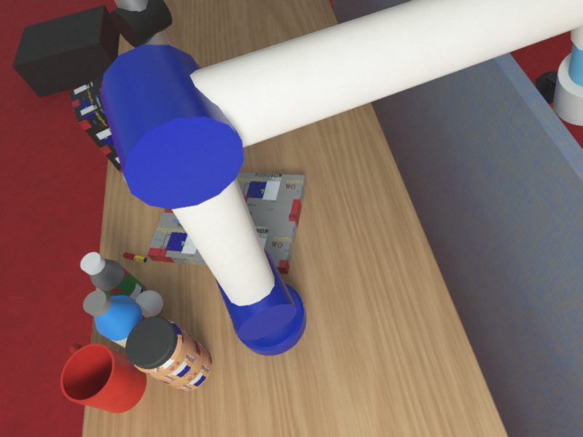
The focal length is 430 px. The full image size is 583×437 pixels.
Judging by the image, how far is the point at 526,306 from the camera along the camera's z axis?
0.60 m

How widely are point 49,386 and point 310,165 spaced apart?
1175 mm

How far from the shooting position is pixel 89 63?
2.11 metres

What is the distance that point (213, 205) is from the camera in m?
0.35

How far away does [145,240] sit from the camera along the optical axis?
2.545 feet

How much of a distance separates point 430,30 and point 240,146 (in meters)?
0.16

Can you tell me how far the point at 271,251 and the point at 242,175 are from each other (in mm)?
174

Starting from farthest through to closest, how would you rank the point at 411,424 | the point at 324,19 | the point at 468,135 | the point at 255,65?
1. the point at 324,19
2. the point at 468,135
3. the point at 411,424
4. the point at 255,65

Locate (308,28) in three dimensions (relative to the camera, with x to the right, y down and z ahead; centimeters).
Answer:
(4.1, -45.8, 102.8)

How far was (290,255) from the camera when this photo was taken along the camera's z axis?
2.281ft

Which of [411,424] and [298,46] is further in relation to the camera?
[411,424]

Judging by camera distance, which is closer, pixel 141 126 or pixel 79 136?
pixel 141 126

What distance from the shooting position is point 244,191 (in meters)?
0.76

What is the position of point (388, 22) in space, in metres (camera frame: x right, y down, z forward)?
(0.071, -0.142, 0.310)

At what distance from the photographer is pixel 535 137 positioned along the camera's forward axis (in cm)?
47.8

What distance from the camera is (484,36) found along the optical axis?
32.6 centimetres

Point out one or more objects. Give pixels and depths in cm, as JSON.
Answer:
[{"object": "battery", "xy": [135, 257], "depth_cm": 74.7}, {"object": "mug", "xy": [95, 373], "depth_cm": 62.8}, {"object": "bottle", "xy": [111, 277], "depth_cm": 62.7}, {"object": "jar", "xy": [168, 353], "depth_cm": 50.9}]

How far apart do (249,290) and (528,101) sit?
1.247ft
